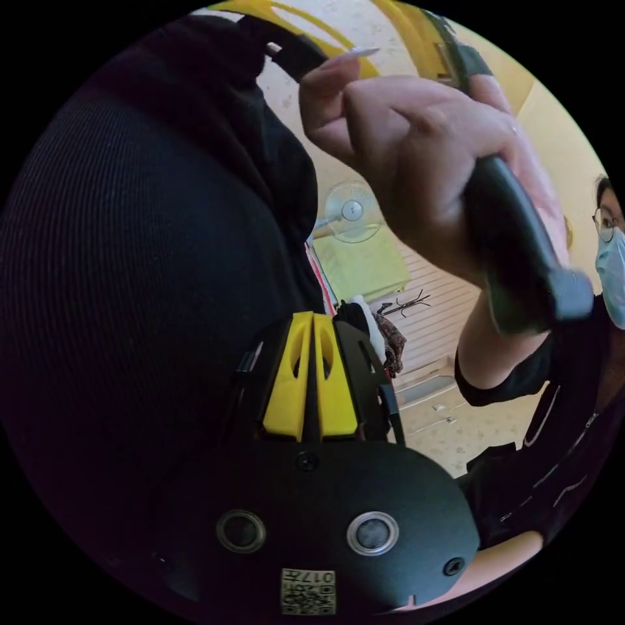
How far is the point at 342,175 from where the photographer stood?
1.293 m

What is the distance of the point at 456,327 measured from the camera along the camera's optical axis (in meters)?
2.558

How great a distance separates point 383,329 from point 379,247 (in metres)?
1.854

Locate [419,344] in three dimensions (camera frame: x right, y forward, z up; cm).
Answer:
(165.4, 259.1, -40.9)

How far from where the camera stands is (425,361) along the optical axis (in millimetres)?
2607

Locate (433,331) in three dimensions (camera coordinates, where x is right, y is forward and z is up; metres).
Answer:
(1.913, 2.570, -0.209)

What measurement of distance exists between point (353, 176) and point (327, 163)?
0.344 m

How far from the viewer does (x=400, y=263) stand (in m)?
2.364

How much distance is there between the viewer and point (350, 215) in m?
1.231

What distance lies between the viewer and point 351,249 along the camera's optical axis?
231.8 cm

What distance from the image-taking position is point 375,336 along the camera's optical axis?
30.54 inches

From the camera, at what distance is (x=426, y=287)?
100.66 inches

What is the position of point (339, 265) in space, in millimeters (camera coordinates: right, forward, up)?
(334, 2311, 688)

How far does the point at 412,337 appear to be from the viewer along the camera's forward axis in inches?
101.64
